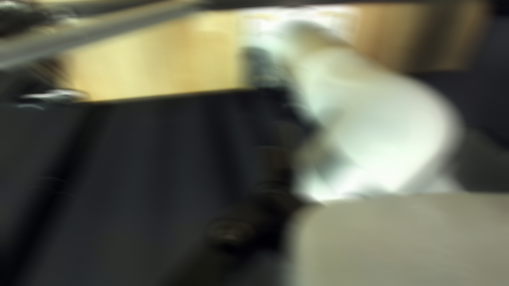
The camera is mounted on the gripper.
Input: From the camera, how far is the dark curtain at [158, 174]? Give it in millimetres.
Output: 653 mm
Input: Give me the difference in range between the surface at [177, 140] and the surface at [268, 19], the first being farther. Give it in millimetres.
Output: 312 mm
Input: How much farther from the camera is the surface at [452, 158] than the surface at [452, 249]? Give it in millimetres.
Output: 75 mm
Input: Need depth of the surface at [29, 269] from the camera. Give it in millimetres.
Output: 470 mm
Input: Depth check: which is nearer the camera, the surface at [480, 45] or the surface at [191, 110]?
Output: The surface at [480, 45]
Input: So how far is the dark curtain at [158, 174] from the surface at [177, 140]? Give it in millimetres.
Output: 133 mm
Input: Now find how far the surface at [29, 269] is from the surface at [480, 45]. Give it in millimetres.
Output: 915 mm
